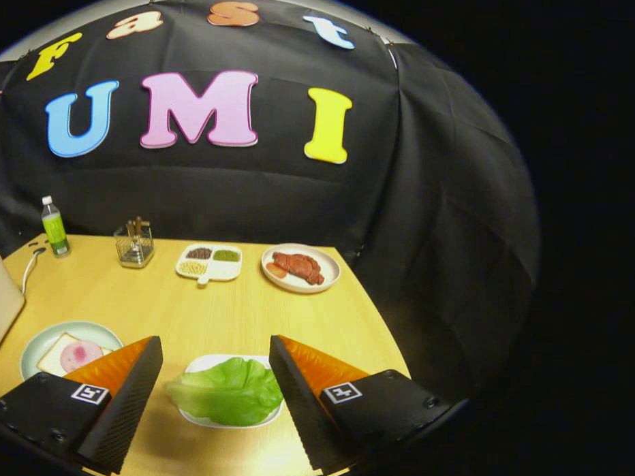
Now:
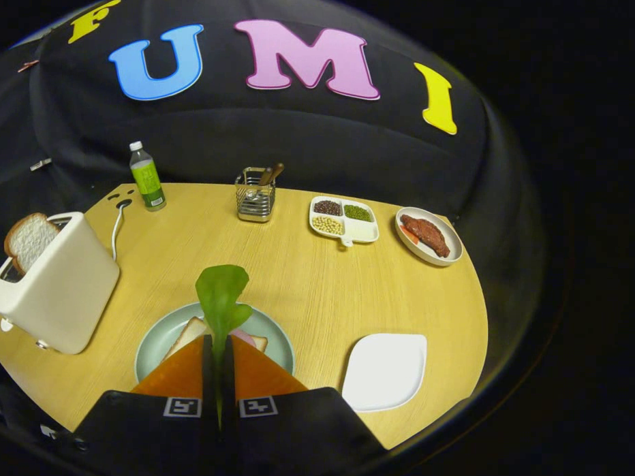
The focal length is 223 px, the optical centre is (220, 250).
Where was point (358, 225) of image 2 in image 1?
[222, 266]
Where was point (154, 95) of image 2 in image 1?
[70, 152]
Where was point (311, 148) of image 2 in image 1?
[190, 200]
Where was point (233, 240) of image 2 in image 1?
[112, 282]
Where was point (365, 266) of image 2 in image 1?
[220, 300]
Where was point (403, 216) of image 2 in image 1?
[274, 254]
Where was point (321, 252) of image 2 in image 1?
[181, 290]
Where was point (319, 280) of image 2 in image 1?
[171, 312]
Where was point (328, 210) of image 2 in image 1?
[198, 255]
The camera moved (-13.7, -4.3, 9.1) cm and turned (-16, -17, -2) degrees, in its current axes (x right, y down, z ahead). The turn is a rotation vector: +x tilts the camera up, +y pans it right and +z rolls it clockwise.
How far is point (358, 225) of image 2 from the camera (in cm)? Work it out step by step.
In image 1: (222, 266)
Lens distortion: too large to triangulate
Estimated depth ≈ 41.6 cm
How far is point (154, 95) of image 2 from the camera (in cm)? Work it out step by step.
In image 1: (70, 152)
Lens distortion: too large to triangulate
Estimated depth ≈ 49.0 cm
